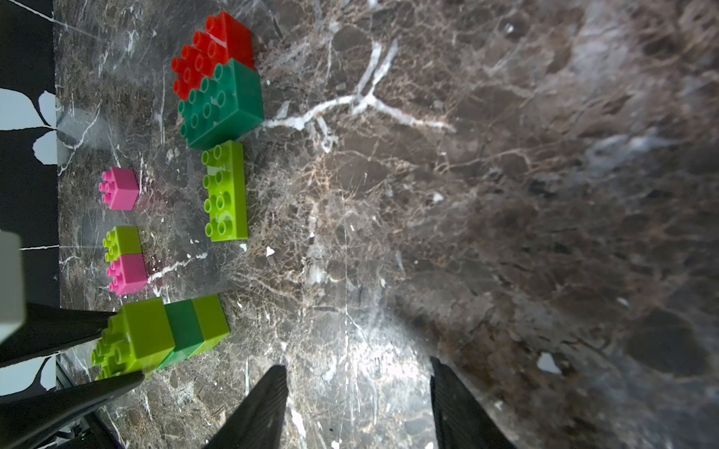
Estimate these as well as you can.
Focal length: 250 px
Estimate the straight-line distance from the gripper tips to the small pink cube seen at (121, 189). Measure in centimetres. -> It's 31.9 cm.
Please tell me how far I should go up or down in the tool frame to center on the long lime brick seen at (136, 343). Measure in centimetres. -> Go 2.5 cm down.
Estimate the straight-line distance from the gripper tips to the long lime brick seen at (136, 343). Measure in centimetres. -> It's 12.9 cm.
